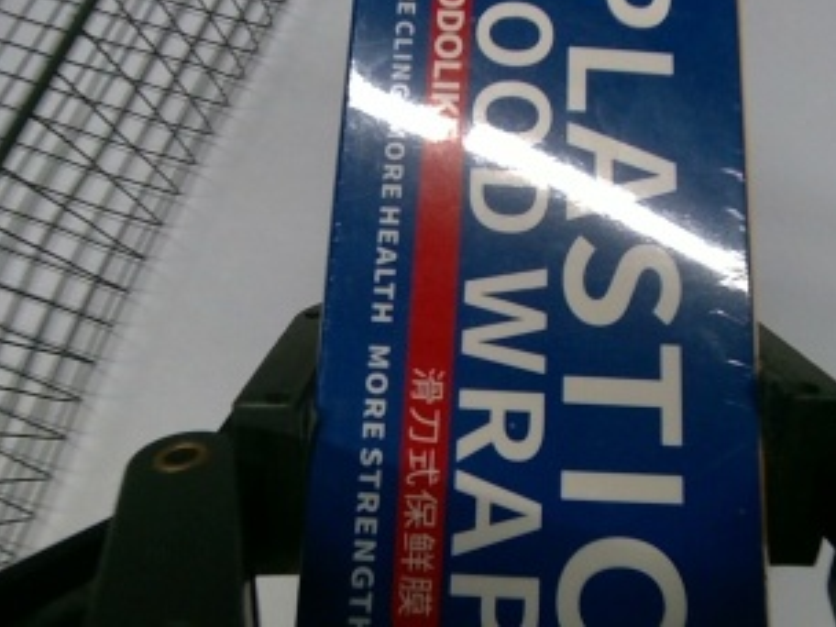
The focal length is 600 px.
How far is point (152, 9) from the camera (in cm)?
24.1
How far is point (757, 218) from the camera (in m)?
0.21
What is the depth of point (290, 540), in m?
0.06
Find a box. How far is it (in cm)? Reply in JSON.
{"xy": [534, 474], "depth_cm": 5.9}
